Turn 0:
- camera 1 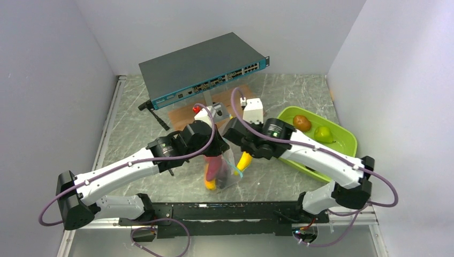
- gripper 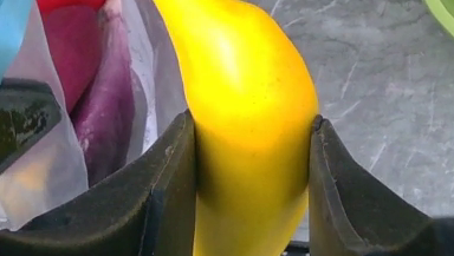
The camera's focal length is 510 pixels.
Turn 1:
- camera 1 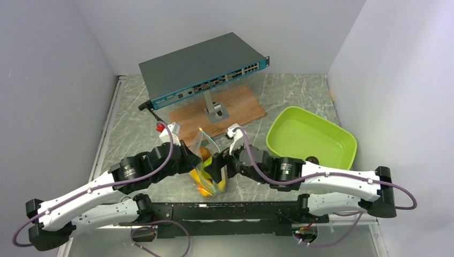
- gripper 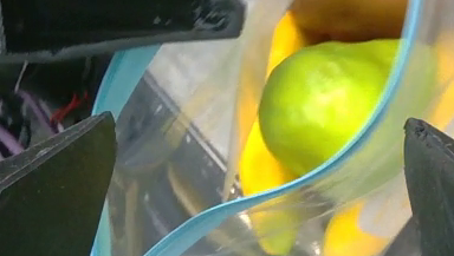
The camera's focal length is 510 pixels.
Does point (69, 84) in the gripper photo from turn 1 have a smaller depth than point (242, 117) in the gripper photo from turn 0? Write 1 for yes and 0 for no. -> 0
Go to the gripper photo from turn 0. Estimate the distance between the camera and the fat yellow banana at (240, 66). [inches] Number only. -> 5.0
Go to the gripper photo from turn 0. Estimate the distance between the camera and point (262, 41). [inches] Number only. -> 5.0
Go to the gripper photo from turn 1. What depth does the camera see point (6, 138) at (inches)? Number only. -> 19.3
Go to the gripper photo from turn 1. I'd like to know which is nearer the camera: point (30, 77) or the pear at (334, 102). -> pear at (334, 102)
